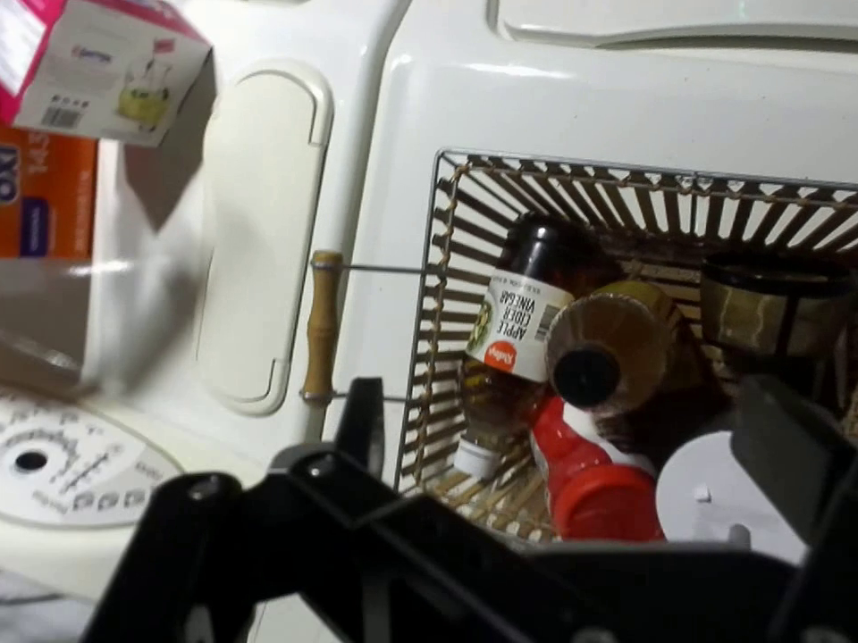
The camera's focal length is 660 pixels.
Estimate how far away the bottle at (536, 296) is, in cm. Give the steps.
True size ≈ 17.0 cm
Edges: (467, 423), (576, 225)
Apparent size = √((576 - 467)² + (423 - 225)²) = 226 px
Distance from the camera = focal length · true size / apparent size = 660 · 17.0 / 226 = 49.6 cm
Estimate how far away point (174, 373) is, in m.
0.718
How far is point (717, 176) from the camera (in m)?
0.376
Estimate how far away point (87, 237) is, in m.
0.754
